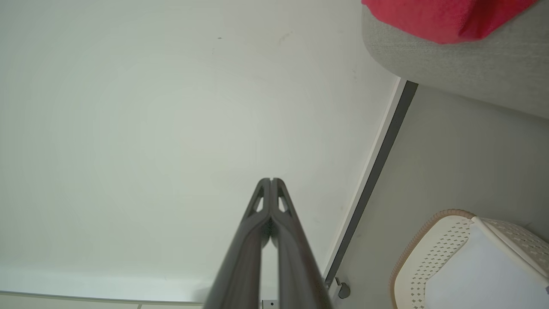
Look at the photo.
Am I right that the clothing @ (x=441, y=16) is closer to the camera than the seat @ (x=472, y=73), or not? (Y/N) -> Y
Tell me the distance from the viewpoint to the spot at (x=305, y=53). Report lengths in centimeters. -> Approximately 56.1 centimeters.
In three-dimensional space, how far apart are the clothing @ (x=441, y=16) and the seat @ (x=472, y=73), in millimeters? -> Around 82 millimeters.
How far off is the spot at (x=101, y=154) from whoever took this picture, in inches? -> That's 26.3 inches.
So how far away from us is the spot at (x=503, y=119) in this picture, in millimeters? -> Approximately 395 millimeters.
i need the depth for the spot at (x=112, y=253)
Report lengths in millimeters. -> Around 902 millimeters.
